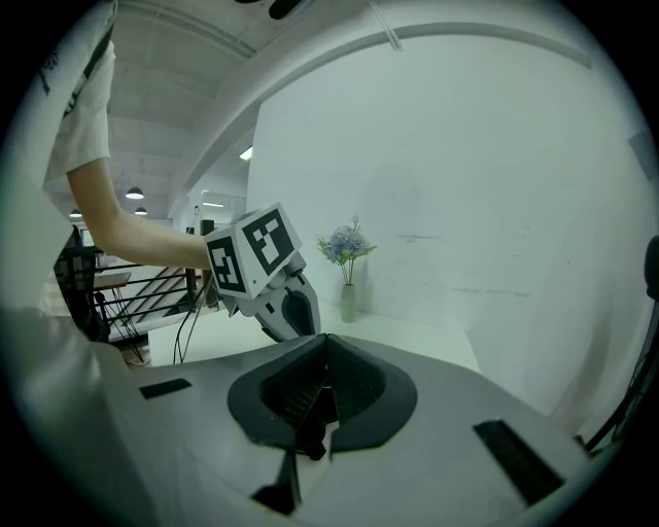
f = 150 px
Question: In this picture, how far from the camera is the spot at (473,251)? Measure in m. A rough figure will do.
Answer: Close to 0.35 m.

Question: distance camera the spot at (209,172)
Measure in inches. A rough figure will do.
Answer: 117 in, roughly.

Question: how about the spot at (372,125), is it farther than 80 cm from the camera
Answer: No.

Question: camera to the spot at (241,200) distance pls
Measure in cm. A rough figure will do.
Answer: It's about 386 cm away.

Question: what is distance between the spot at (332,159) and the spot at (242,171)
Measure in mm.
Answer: Close to 4208 mm.

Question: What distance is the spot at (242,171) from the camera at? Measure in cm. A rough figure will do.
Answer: Around 348 cm.

